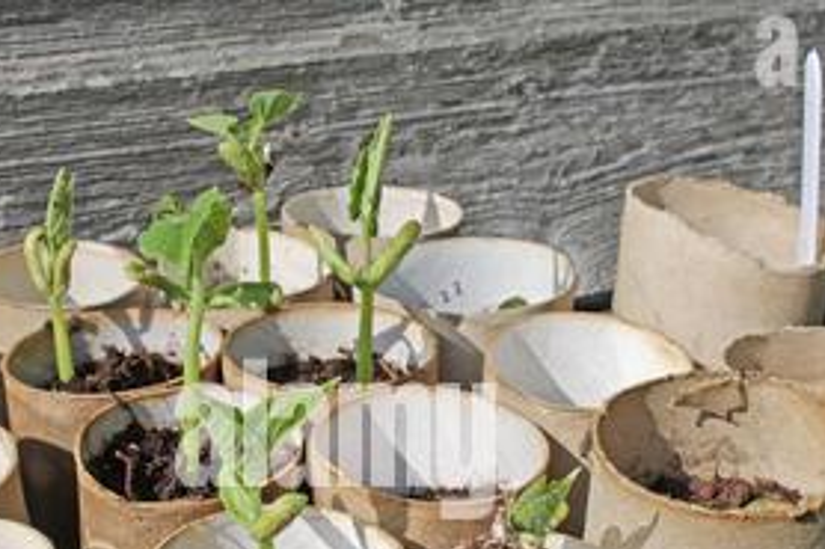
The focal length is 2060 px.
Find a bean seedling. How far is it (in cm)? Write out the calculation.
Location: (194, 289)
Endpoints: (191, 203), (194, 479)
Apparent span = sqrt((194 - 191)^2 + (479 - 203)^2) = 276 px
True span ≈ 4.6 cm
Distance from the camera = focal length * true span / apparent span = 2060 * 4.6 / 276 = 34.3 cm
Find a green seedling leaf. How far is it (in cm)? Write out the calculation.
Location: (369, 179)
Endpoints: (363, 232), (384, 117)
Apparent span = sqrt((384 - 363)^2 + (232 - 117)^2) = 117 px
True span ≈ 2.2 cm
Distance from the camera = focal length * true span / apparent span = 2060 * 2.2 / 117 = 38.7 cm
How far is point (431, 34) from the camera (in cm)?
49.0
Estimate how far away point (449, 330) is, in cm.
41.1
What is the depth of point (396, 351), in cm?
40.2
